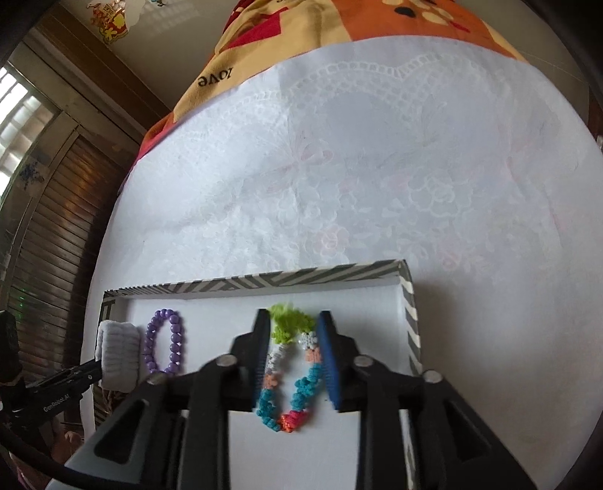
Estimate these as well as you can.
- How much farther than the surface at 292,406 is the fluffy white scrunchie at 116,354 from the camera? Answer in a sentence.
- That's about 5.0 cm.
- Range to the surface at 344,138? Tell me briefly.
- Around 16.4 cm.
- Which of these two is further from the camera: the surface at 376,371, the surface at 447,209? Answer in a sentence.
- That's the surface at 447,209.
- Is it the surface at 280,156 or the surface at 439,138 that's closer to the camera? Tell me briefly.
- The surface at 439,138, by the look of it.
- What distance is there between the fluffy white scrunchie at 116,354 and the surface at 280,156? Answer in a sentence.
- My estimate is 25.1 cm.
